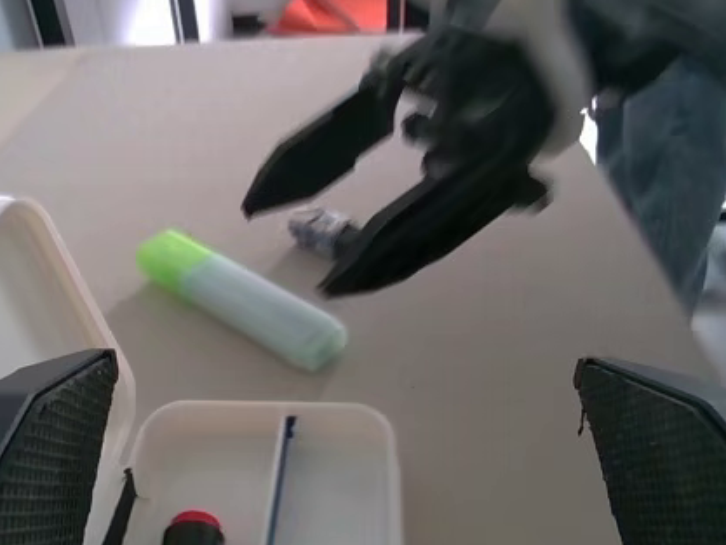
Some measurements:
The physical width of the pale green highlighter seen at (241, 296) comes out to 2.5 cm.
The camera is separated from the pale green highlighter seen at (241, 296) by 28.7 cm.
